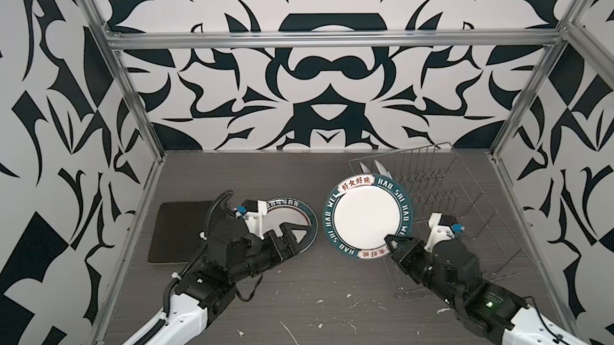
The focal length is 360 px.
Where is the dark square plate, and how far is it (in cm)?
(167, 215), 104.9 cm
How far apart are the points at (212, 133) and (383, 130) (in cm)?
59.1
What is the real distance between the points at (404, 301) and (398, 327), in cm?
10.9
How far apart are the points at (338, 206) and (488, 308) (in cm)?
37.8
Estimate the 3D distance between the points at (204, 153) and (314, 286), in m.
0.651
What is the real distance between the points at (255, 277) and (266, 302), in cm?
24.6
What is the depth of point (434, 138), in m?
1.267
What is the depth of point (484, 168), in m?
1.238
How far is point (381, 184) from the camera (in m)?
0.819
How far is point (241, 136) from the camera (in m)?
1.237
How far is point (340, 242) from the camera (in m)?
0.798
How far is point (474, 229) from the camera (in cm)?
100.9
